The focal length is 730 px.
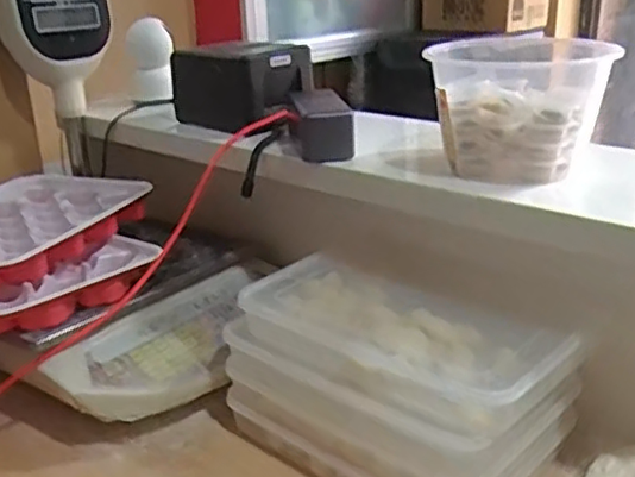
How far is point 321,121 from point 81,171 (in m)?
0.46

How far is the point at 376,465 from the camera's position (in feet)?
2.07

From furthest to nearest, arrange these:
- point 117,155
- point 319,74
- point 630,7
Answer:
point 630,7 → point 319,74 → point 117,155

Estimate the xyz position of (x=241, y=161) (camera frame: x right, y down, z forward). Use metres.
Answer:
(-0.086, -0.088, 0.829)

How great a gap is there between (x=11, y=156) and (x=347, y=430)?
66.5 centimetres

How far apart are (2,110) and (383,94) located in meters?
1.24

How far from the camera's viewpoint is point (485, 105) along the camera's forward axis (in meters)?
0.62

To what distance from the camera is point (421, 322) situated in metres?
0.66

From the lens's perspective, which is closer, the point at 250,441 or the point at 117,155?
the point at 250,441

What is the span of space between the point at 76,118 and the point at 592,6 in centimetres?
176.9

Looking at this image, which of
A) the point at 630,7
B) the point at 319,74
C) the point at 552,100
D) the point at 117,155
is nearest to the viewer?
the point at 552,100

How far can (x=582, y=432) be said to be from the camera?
746 millimetres

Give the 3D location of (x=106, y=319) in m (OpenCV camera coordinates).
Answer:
(-0.219, 0.084, 0.748)

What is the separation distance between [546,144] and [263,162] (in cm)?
29.4

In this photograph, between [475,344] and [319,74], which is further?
[319,74]

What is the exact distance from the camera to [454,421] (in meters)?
0.58

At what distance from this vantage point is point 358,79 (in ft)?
6.83

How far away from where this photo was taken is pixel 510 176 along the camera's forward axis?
66.0cm

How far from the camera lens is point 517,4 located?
1895 mm

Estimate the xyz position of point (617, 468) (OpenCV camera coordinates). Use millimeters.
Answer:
(254, 194, 617)

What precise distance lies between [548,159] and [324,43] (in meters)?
1.21

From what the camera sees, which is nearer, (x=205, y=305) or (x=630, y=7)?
(x=205, y=305)

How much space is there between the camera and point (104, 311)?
75.1 cm
